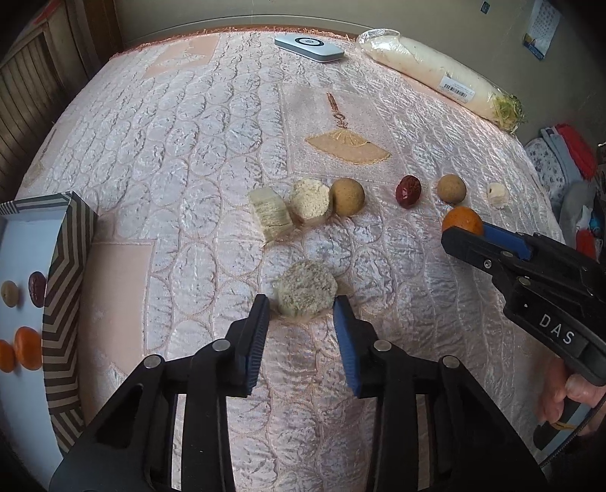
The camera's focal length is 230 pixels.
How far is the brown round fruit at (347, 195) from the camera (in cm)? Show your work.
Physical size ~ 2.5 cm
Endpoints: (346, 178), (349, 217)
Apparent size = sqrt((349 - 346)**2 + (217 - 178)**2) = 39 px
Depth = focal length * physical size / apparent size = 230 * 2.5 / 39 = 14.7 cm
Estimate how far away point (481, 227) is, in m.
0.12
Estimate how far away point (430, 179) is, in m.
0.18
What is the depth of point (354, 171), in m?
0.17
